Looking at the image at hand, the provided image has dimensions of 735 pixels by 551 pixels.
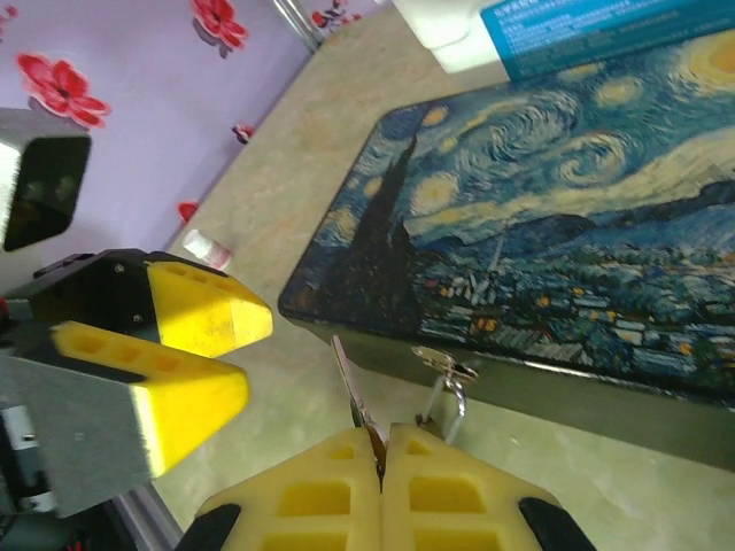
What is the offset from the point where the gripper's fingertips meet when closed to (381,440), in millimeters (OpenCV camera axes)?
(0, -6, -9)

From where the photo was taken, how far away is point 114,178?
678mm

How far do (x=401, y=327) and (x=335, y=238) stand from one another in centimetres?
9.4

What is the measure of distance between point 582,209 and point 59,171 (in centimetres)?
20.8

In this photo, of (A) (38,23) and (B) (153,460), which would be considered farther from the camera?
(A) (38,23)

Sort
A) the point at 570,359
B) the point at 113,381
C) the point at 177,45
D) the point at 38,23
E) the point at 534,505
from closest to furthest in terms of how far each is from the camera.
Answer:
the point at 534,505, the point at 113,381, the point at 570,359, the point at 38,23, the point at 177,45

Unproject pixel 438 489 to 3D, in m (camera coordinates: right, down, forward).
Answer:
(0.011, 0.034, 0.072)

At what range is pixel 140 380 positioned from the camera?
13.1 centimetres

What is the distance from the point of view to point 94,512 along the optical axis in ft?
1.299

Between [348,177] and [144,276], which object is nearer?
[144,276]

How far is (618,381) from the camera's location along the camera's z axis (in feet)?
0.481

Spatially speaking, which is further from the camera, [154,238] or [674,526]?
[154,238]

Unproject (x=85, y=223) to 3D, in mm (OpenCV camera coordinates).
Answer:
(-425, -79, 661)

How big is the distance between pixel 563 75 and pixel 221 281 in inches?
8.47

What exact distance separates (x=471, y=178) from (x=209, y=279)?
0.147 meters

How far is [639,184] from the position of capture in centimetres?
18.2

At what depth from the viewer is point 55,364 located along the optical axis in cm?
12.6

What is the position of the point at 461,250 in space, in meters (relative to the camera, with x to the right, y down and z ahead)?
(0.044, -0.012, 0.218)

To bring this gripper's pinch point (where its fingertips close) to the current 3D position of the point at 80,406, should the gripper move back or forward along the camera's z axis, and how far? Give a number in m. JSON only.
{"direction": "forward", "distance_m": 0.036}

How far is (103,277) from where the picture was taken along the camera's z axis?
20.4cm

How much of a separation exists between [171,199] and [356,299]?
610 millimetres

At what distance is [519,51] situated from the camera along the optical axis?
0.949 ft

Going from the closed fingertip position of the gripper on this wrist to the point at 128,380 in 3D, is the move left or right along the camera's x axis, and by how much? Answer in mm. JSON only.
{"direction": "left", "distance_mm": 73}

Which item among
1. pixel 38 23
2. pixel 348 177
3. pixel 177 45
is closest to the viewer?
pixel 348 177

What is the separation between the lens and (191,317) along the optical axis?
0.702ft

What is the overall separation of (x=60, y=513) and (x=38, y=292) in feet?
0.252

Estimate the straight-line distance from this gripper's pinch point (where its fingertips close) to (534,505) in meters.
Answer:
0.038
